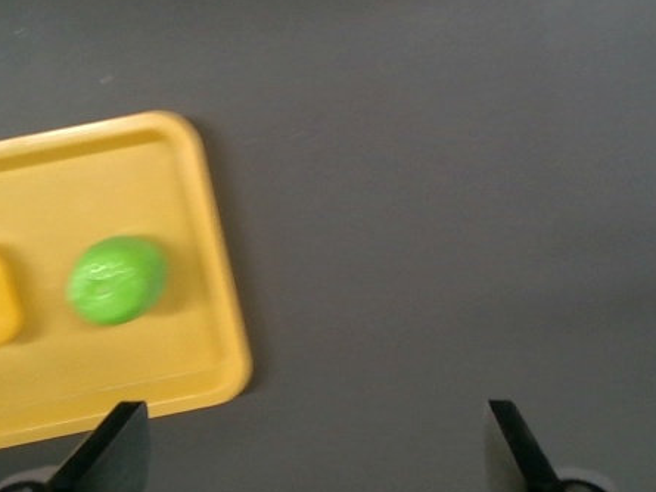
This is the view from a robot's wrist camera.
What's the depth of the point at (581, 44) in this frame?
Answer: 50.3 centimeters
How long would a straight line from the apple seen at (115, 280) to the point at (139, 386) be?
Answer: 12.7 centimeters
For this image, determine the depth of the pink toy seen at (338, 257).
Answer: no pink toy visible
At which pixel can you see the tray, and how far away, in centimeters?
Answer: (61, 396), 53.9 centimeters
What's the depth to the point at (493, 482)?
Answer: 14.2 centimeters
